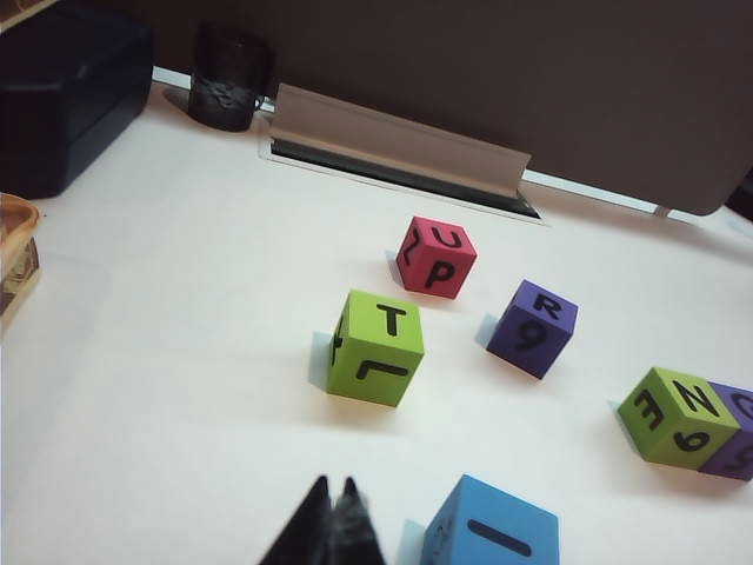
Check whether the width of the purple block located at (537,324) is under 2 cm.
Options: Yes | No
No
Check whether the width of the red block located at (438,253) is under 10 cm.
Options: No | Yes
Yes
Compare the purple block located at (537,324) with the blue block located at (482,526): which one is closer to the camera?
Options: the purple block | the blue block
the blue block
